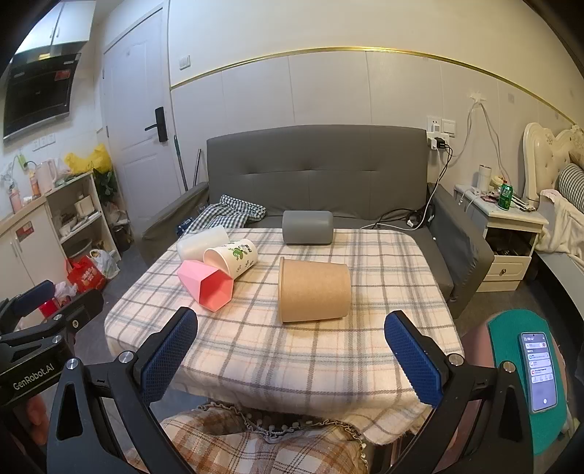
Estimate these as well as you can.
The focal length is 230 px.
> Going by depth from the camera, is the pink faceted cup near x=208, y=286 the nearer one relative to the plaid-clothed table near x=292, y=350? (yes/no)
no
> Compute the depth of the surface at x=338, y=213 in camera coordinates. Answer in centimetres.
107.5 cm
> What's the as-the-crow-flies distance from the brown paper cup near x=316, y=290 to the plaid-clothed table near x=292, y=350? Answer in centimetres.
8.3 cm
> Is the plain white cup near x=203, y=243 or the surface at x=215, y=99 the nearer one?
the plain white cup near x=203, y=243
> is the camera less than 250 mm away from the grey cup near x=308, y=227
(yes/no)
no
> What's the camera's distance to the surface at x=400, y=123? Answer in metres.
0.916 m
